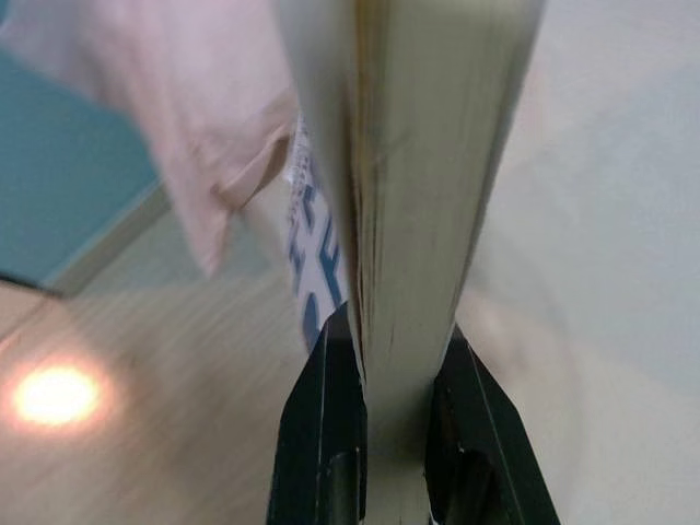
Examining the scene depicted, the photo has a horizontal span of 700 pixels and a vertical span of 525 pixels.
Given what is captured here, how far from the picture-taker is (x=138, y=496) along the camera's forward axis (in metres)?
0.888

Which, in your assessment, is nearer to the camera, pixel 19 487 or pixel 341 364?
pixel 341 364

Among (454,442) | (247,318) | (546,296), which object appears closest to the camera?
(454,442)

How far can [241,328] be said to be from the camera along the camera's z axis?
0.945 meters

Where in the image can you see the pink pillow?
(185, 98)

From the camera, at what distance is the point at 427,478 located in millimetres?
79

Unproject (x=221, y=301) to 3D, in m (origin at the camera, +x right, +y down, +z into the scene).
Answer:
(-0.285, 0.104, 0.979)

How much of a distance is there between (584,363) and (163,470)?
91.4cm

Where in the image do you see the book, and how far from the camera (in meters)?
(428, 164), 0.059 meters

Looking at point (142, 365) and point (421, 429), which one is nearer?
point (421, 429)

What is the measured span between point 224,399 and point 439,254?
0.935 meters

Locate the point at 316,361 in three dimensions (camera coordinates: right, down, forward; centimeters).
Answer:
(-0.5, 1.8, 7.4)

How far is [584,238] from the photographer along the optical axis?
0.841 ft

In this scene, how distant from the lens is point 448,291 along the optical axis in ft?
0.208

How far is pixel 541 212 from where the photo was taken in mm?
269

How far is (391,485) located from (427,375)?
0.027 meters

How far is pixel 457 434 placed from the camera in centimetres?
6.5

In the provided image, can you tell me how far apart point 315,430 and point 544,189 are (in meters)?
0.254

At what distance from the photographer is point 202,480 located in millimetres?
869
